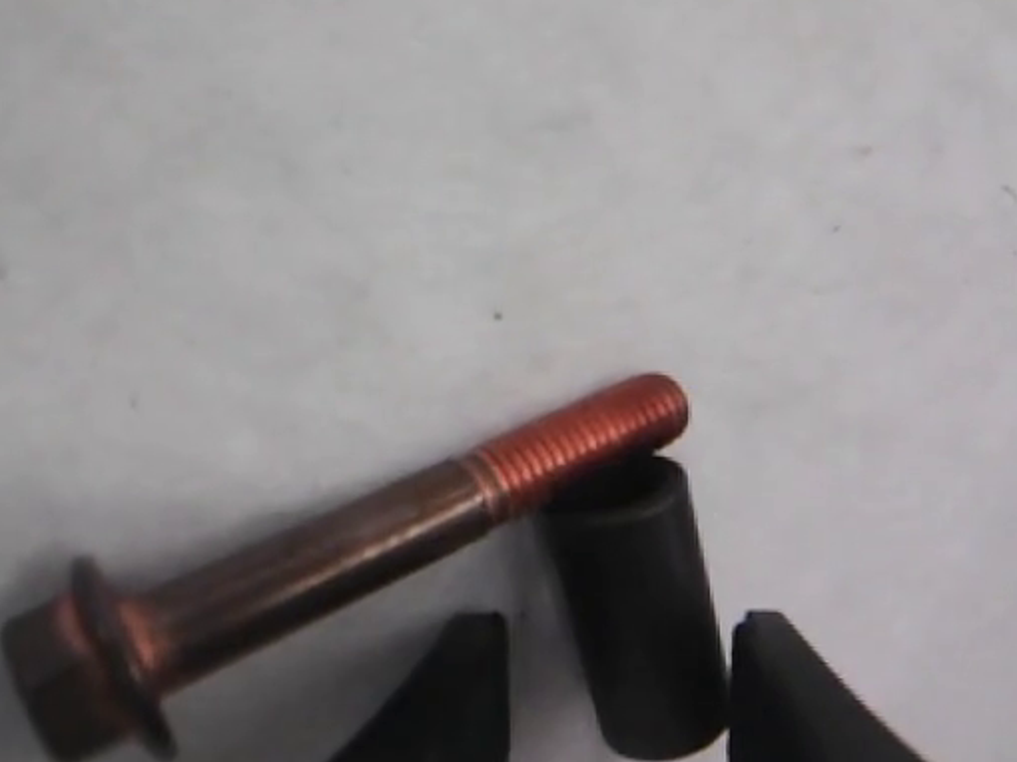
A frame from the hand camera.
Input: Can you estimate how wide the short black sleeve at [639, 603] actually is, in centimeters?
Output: 1.7 cm
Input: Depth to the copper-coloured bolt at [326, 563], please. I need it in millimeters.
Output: 101 mm
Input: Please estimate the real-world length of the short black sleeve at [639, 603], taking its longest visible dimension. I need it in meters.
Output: 0.037 m
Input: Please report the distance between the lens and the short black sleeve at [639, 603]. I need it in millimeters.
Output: 115 mm
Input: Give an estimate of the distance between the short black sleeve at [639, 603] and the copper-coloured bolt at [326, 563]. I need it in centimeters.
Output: 3.6 cm
